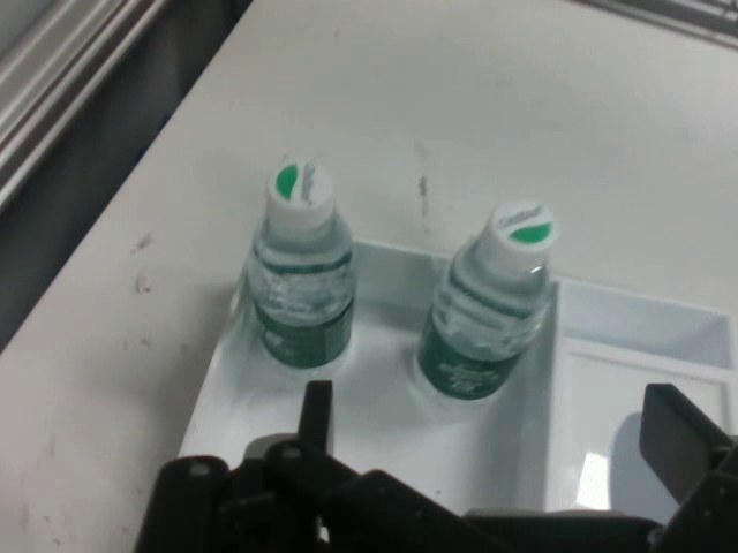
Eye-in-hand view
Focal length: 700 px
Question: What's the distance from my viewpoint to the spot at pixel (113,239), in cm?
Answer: 49.4

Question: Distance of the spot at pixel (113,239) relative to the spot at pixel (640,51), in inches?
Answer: 18.5

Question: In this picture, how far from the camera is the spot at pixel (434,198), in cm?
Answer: 52.9

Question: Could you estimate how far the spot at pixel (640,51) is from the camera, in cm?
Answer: 62.1

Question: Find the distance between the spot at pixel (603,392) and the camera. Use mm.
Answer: 446

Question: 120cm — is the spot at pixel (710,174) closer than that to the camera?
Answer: Yes.

